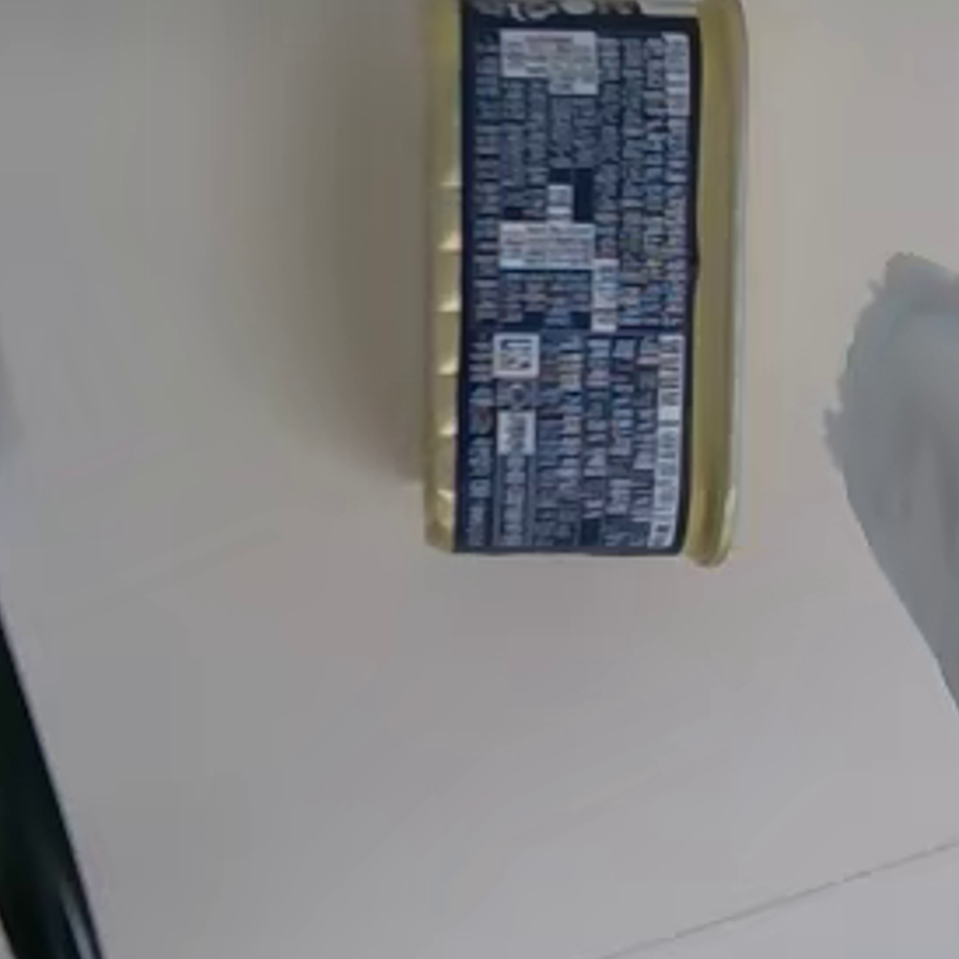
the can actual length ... 0.088 metres
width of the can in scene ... 0.048 metres
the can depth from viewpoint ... 0.216 metres
